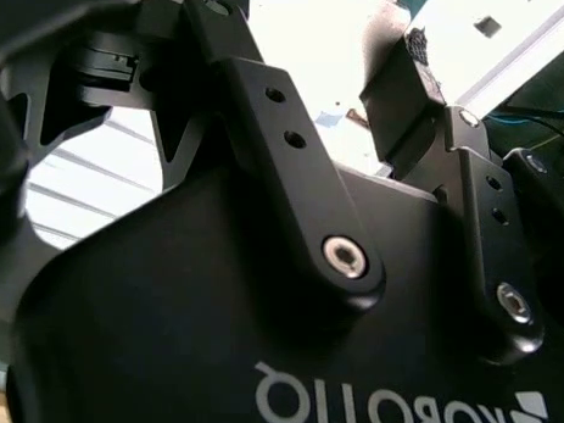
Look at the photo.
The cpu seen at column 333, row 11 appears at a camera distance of 0.14 meters.
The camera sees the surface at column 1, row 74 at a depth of 0.08 meters.
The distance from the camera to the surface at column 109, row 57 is 0.11 meters.
